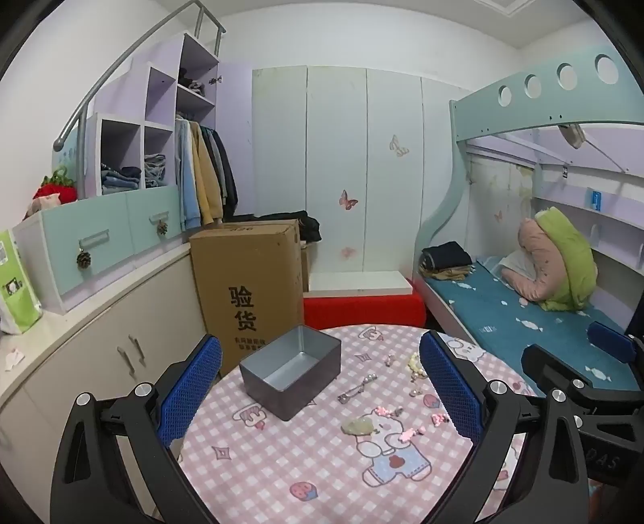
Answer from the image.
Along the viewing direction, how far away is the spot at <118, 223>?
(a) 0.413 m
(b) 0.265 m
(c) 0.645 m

c

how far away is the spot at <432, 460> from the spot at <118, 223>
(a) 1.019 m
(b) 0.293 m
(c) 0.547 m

a

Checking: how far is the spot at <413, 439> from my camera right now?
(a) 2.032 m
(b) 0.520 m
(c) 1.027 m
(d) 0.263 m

d

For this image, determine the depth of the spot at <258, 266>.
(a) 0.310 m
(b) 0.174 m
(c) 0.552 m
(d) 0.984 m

d

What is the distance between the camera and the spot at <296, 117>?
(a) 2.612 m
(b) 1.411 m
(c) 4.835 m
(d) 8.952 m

b

